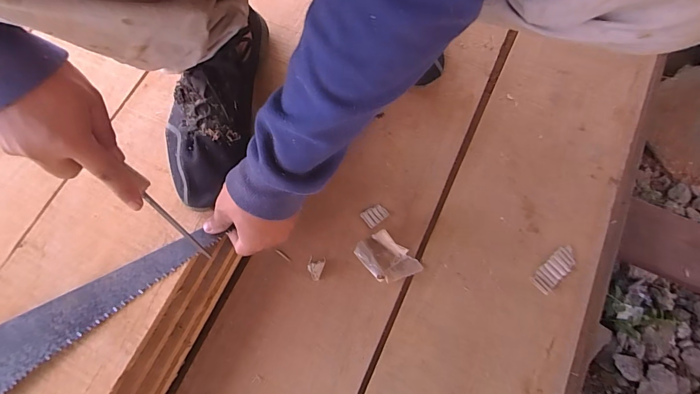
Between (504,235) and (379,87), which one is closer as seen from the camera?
(379,87)

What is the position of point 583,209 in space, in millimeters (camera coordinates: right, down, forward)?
(293, 16, 453)

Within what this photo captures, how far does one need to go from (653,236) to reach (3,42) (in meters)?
0.71

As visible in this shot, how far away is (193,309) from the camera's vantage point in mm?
406

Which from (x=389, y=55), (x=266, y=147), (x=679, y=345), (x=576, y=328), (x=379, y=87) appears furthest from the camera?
(x=679, y=345)

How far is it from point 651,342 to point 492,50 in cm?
121.2

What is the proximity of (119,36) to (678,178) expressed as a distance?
5.915ft

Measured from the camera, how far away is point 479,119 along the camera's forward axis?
506mm

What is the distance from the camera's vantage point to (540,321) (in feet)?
1.35

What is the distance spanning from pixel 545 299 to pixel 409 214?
184 mm

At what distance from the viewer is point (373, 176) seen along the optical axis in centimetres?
48.1

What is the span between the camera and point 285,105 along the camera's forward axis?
0.29 metres

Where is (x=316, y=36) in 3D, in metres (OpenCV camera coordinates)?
(-0.022, -0.106, 0.239)

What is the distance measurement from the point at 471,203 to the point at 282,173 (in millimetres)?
264

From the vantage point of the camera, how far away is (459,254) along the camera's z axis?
1.438ft

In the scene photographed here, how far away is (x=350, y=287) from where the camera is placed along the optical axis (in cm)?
43.0

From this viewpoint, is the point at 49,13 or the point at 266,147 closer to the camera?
the point at 49,13

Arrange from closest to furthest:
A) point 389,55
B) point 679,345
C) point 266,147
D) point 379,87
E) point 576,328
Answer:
point 389,55, point 379,87, point 266,147, point 576,328, point 679,345

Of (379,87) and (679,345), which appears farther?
(679,345)

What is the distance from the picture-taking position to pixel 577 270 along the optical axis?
42.7 cm

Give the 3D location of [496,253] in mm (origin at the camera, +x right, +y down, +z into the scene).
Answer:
(177, 69, 437)

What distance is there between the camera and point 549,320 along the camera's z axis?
1.348 ft

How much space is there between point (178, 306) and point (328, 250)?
0.18 meters
